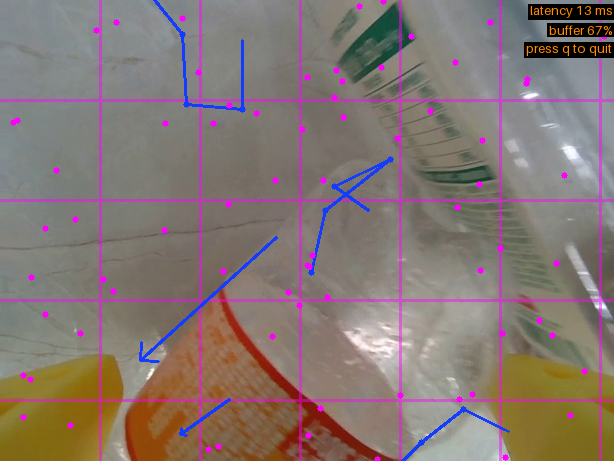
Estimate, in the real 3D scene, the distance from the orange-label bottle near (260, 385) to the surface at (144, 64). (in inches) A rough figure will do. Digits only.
3
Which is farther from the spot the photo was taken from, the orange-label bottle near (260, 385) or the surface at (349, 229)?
surface at (349, 229)
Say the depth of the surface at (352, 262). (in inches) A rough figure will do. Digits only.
5
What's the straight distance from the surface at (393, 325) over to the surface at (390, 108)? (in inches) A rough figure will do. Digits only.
3
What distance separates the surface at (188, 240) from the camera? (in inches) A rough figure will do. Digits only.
4
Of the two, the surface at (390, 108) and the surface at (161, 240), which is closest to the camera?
surface at (390, 108)
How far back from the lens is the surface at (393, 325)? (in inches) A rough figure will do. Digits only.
5
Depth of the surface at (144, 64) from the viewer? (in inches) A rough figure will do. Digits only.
4
